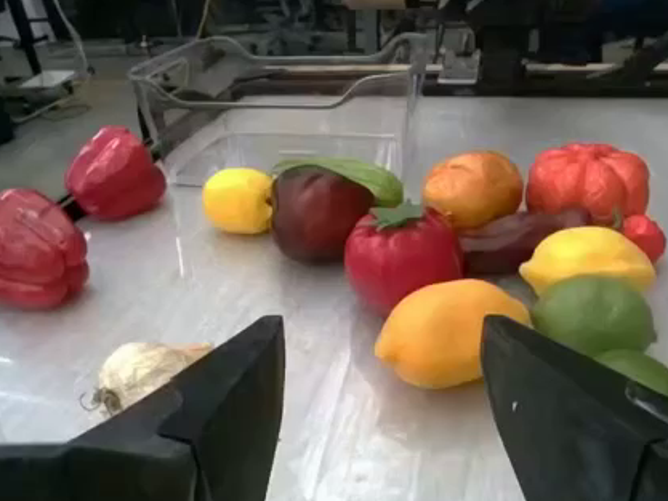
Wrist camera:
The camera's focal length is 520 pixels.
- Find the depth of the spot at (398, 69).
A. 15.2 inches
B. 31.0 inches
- B. 31.0 inches
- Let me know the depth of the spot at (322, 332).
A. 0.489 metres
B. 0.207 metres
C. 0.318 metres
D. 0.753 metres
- C. 0.318 metres
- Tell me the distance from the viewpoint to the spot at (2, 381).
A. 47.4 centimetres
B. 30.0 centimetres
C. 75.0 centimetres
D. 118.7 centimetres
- B. 30.0 centimetres
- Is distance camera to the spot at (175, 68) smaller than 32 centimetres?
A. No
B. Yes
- A. No
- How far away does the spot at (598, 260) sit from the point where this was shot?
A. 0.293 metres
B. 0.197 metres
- A. 0.293 metres
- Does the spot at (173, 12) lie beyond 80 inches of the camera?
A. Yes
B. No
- A. Yes
